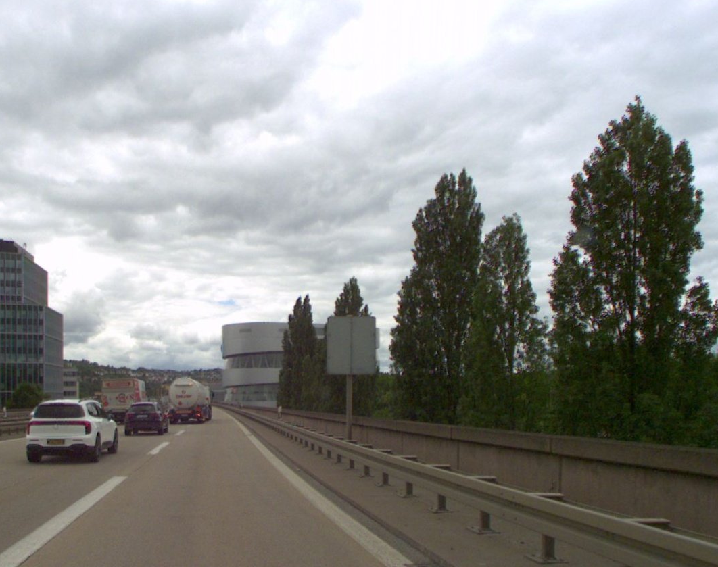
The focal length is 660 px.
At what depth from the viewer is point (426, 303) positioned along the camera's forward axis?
4819cm

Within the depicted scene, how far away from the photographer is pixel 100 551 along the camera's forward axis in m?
5.91

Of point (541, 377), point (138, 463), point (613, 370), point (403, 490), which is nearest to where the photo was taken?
point (403, 490)

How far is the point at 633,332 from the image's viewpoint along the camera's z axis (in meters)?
28.3

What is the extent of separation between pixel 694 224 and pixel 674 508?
24.1 m

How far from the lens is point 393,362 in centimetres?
4810

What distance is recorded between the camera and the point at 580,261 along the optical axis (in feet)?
95.3

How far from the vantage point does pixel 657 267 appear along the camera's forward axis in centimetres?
2814

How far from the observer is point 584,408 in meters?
27.8

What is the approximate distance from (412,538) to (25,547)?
4.18m

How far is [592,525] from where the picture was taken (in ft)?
17.0

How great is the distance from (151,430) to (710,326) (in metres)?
22.0

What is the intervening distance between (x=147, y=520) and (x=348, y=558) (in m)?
3.04

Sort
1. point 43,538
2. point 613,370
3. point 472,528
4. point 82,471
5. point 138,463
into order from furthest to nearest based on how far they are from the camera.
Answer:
point 613,370 → point 138,463 → point 82,471 → point 472,528 → point 43,538

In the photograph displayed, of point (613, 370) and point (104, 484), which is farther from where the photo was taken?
point (613, 370)

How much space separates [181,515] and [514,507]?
4299 mm

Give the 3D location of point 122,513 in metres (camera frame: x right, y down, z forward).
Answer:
(-3.20, 3.06, 8.18)

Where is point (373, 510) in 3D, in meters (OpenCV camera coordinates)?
(0.18, 2.99, 8.78)

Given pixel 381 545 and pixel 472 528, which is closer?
pixel 381 545

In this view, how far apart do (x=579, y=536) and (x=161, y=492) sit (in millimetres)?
7239

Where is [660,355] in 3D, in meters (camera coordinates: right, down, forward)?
(10.59, 2.89, 27.64)

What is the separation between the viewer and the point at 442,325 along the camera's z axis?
156 feet

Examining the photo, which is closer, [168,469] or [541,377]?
[168,469]
